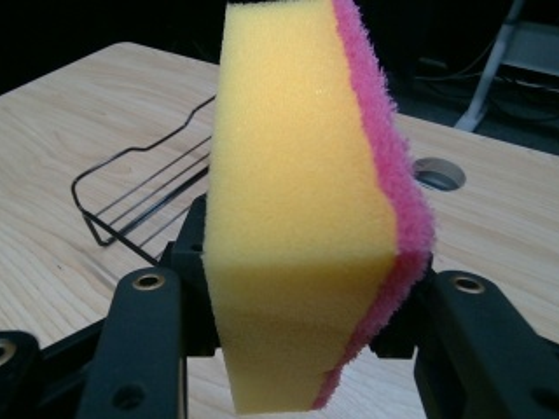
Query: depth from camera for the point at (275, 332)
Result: Somewhere near 2.3 inches.
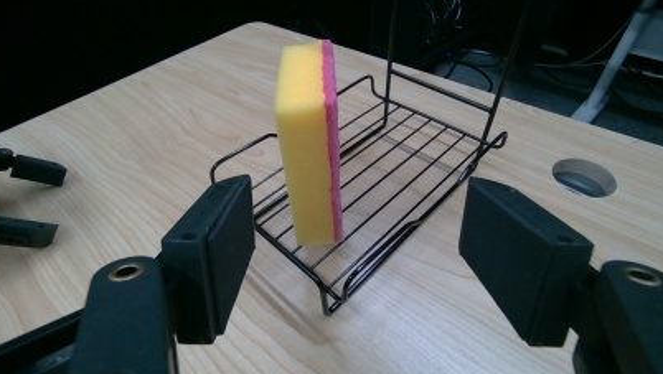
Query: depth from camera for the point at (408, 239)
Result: Somewhere near 11.0 inches.
